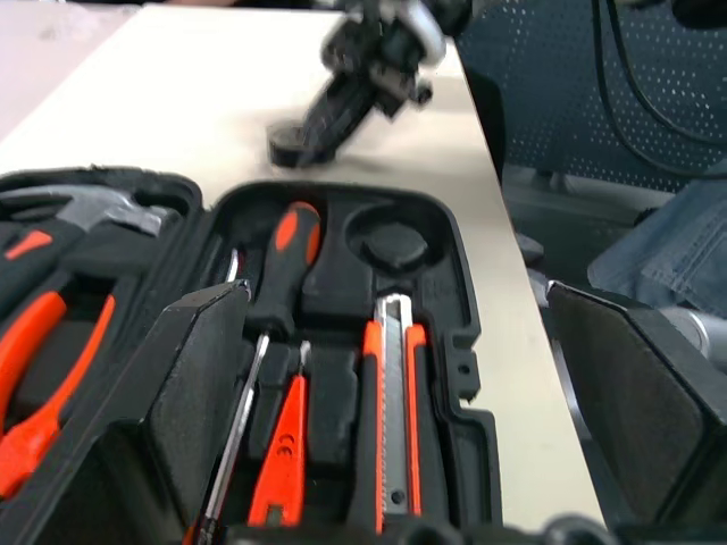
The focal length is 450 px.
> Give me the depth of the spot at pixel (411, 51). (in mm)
Approx. 266 millimetres
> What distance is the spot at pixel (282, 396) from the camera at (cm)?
Approx. 18.7 centimetres
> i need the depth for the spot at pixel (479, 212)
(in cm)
Approx. 29.7 centimetres
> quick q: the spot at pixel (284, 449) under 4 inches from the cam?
No
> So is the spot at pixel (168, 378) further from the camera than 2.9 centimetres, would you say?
Yes
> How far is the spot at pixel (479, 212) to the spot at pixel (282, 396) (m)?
Approx. 0.181 metres
